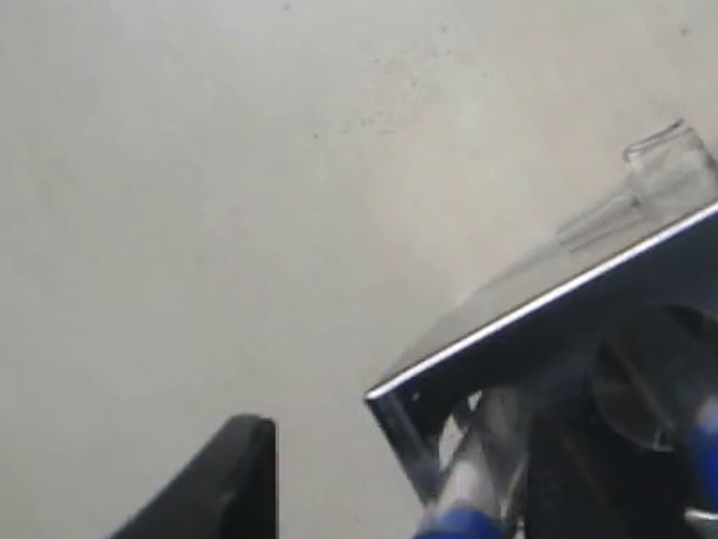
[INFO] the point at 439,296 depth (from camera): 0.215 meters
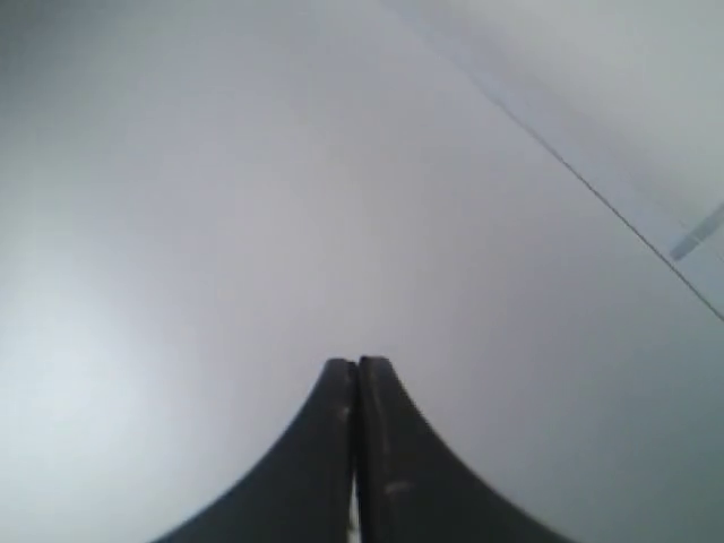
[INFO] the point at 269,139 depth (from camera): 0.432 meters
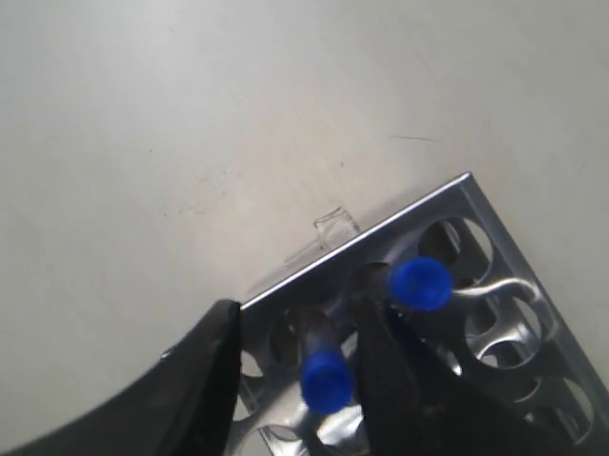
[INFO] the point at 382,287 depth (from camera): 0.138 meters
